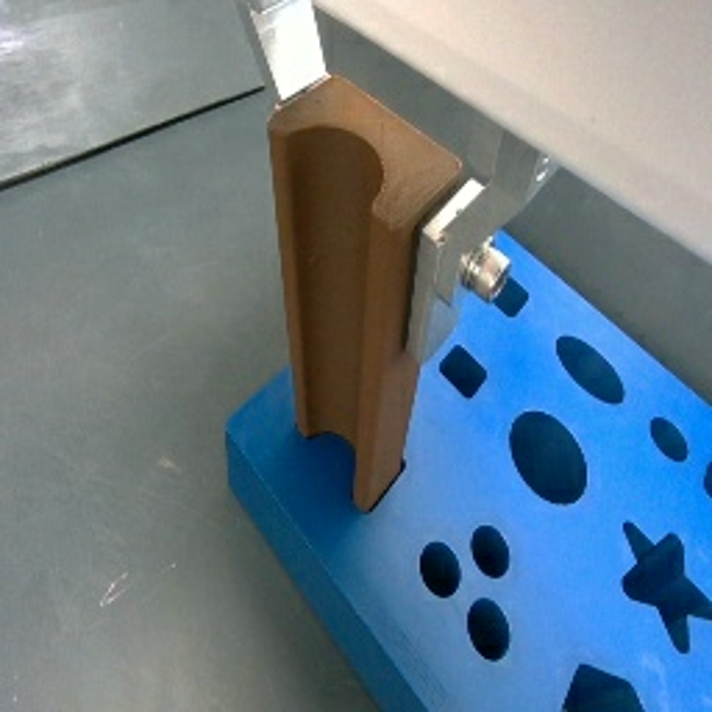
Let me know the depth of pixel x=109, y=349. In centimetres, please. 27.9 cm
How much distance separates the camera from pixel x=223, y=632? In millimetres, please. 212 mm
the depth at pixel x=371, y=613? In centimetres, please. 18.0 cm
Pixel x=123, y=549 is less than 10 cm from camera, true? no
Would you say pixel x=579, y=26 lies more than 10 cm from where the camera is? no
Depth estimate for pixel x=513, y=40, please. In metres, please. 0.072 m
